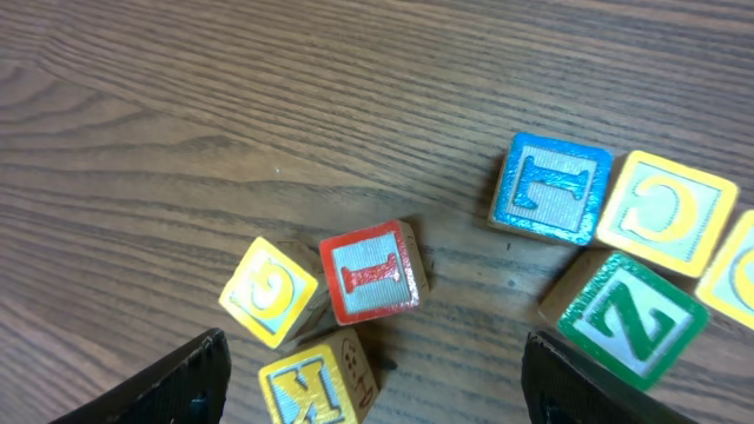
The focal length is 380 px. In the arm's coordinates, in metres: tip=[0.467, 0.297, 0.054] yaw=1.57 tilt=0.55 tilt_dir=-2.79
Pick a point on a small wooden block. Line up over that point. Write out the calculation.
Small wooden block: at (375, 276)
Where the gripper would land: (393, 324)
Error right in the image ≈ -0.006 m
Error up in the image ≈ 0.015 m
Image right, in the arm's axes = (cos(yaw), sin(yaw)) = (cos(1.57), sin(1.57)) = (0.001, 1.000)
Image up, in the arm's axes = (-sin(yaw), cos(yaw)) = (-1.000, 0.001)
Move = error right × image right + error up × image up = -0.006 × (0.001, 1.000) + 0.015 × (-1.000, 0.001) = (-0.015, -0.006) m
Goal = tip + move = (0.467, 0.297) + (-0.015, -0.006) = (0.452, 0.291) m
Length of the move = √((-0.015)² + (-0.006)²) = 0.016 m
Lined up before moving (within 0.02 m)? 0.016 < 0.02, so yes
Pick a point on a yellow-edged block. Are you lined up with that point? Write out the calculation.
Yellow-edged block: at (672, 200)
Where the gripper would land: (393, 324)
Error right in the image ≈ 0.082 m
Error up in the image ≈ 0.039 m
Image right, in the arm's axes = (cos(yaw), sin(yaw)) = (cos(1.57), sin(1.57)) = (0.001, 1.000)
Image up, in the arm's axes = (-sin(yaw), cos(yaw)) = (-1.000, 0.001)
Move = error right × image right + error up × image up = 0.082 × (0.001, 1.000) + 0.039 × (-1.000, 0.001) = (-0.039, 0.082) m
Goal = tip + move = (0.467, 0.297) + (-0.039, 0.082) = (0.428, 0.379) m
Length of the move = √((-0.039)² + 0.082²) = 0.091 m
Lined up (within 0.02 m)? 0.091 ≥ 0.02, so no
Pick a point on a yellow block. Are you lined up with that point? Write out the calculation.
Yellow block: at (271, 287)
Where the gripper would land: (393, 324)
Error right in the image ≈ -0.044 m
Error up in the image ≈ 0.010 m
Image right, in the arm's axes = (cos(yaw), sin(yaw)) = (cos(1.57), sin(1.57)) = (0.001, 1.000)
Image up, in the arm's axes = (-sin(yaw), cos(yaw)) = (-1.000, 0.001)
Move = error right × image right + error up × image up = -0.044 × (0.001, 1.000) + 0.010 × (-1.000, 0.001) = (-0.010, -0.044) m
Goal = tip + move = (0.467, 0.297) + (-0.010, -0.044) = (0.457, 0.253) m
Length of the move = √((-0.010)² + (-0.044)²) = 0.045 m
Lined up (within 0.02 m)? 0.045 ≥ 0.02, so no
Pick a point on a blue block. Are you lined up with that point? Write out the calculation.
Blue block: at (556, 171)
Where the gripper would land: (393, 324)
Error right in the image ≈ 0.051 m
Error up in the image ≈ 0.049 m
Image right, in the arm's axes = (cos(yaw), sin(yaw)) = (cos(1.57), sin(1.57)) = (0.001, 1.000)
Image up, in the arm's axes = (-sin(yaw), cos(yaw)) = (-1.000, 0.001)
Move = error right × image right + error up × image up = 0.051 × (0.001, 1.000) + 0.049 × (-1.000, 0.001) = (-0.049, 0.051) m
Goal = tip + move = (0.467, 0.297) + (-0.049, 0.051) = (0.418, 0.348) m
Length of the move = √((-0.049)² + 0.051²) = 0.071 m
Lined up (within 0.02 m)? 0.071 ≥ 0.02, so no
